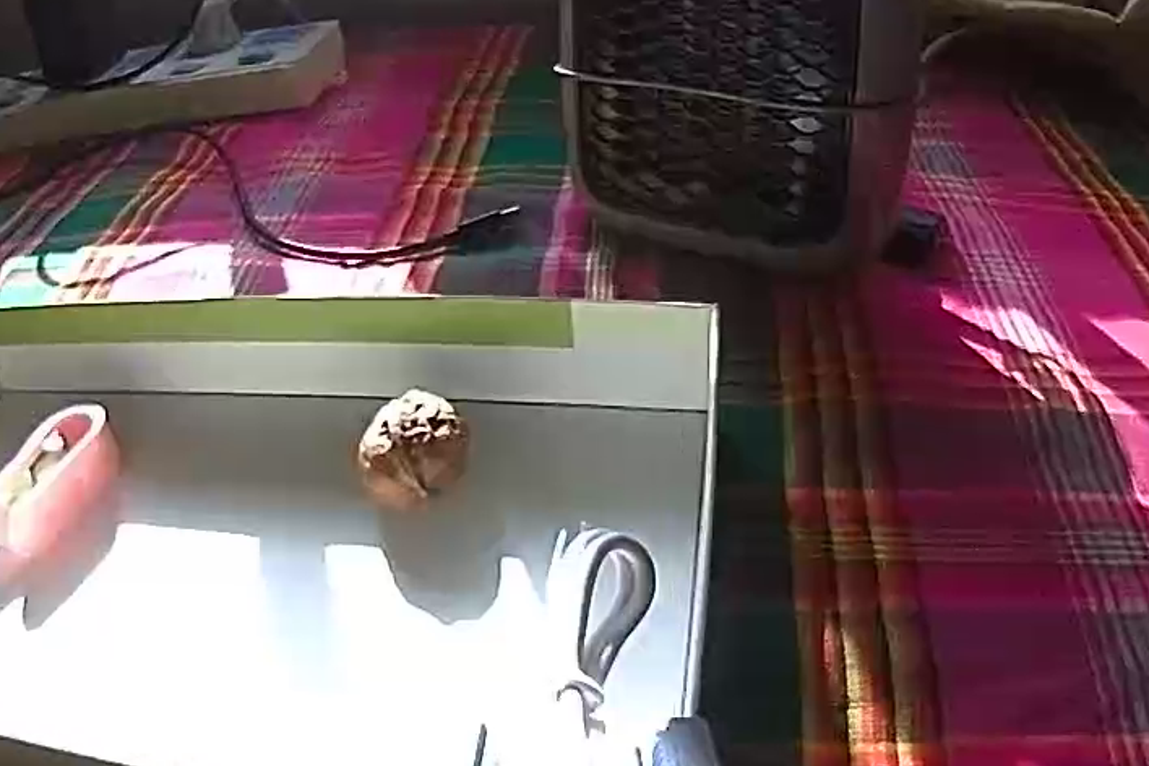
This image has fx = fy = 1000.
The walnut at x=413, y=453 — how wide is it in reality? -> 0.029 m
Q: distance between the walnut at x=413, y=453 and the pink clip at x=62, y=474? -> 0.101 m
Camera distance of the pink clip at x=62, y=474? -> 0.248 m
